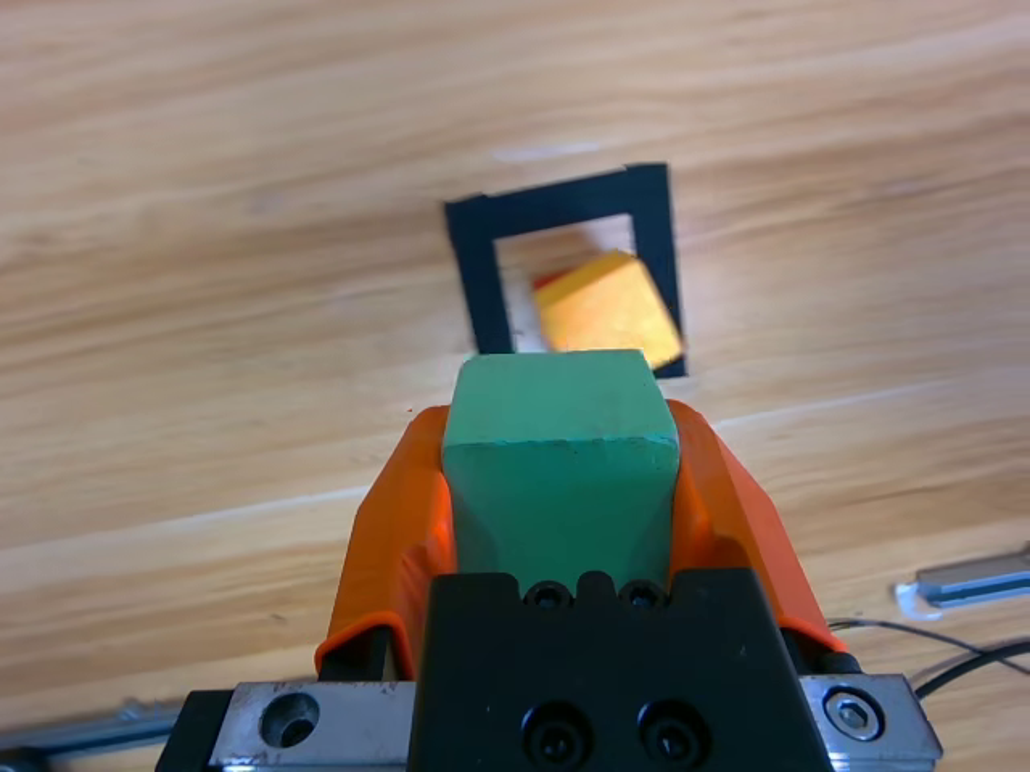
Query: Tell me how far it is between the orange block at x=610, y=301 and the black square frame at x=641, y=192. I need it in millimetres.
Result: Estimated: 91 mm.
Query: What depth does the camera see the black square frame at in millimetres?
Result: I'd estimate 285 mm.
